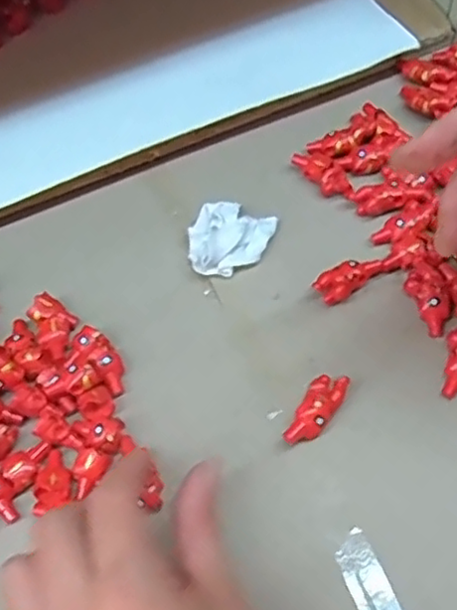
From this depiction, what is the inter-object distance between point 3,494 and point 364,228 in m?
0.242

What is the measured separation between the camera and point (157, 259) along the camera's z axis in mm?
379

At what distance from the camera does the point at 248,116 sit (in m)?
0.419

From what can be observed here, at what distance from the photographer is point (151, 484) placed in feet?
0.973

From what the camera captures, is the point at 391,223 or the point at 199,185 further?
the point at 199,185

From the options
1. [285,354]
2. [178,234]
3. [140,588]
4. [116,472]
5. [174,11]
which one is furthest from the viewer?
[174,11]

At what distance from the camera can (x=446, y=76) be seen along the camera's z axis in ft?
1.390

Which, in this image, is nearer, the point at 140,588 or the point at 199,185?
the point at 140,588

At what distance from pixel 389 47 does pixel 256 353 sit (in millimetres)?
241

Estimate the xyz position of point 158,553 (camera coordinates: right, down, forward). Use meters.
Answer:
(-0.025, 0.089, 0.228)

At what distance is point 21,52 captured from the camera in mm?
467

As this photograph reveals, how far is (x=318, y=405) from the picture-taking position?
310 millimetres

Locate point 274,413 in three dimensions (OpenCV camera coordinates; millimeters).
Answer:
(24, 56, 325)

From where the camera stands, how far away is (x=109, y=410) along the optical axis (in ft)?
1.069

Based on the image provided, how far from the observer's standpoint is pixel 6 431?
1.050 feet

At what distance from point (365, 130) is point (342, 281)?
114 mm

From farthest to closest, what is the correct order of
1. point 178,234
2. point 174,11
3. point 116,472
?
point 174,11, point 178,234, point 116,472

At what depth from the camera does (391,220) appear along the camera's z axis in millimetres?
370

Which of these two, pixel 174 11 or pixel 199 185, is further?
pixel 174 11

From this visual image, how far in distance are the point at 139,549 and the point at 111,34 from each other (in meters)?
0.389

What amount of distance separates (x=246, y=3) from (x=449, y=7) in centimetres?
14.9

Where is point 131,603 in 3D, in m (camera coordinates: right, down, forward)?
(-0.032, 0.099, 0.211)

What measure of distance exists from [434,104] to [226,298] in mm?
184
